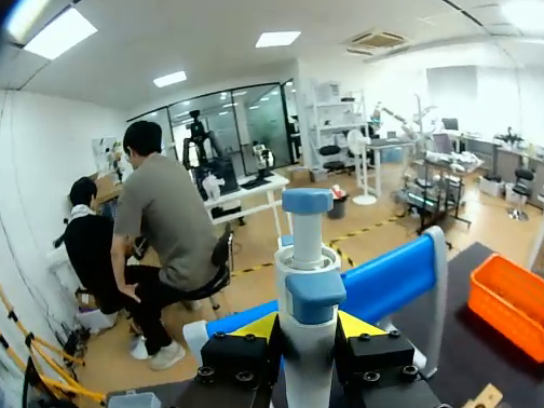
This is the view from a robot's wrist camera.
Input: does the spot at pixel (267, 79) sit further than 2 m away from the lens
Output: yep
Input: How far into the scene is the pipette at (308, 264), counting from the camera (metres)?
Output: I'd estimate 0.08 m.
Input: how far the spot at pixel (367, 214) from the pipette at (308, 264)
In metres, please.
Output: Roughly 2.69 m in a straight line.
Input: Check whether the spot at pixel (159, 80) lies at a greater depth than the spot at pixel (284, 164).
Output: nope
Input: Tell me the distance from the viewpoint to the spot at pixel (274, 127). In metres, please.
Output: The spot at pixel (274, 127) sits about 5.63 m away.
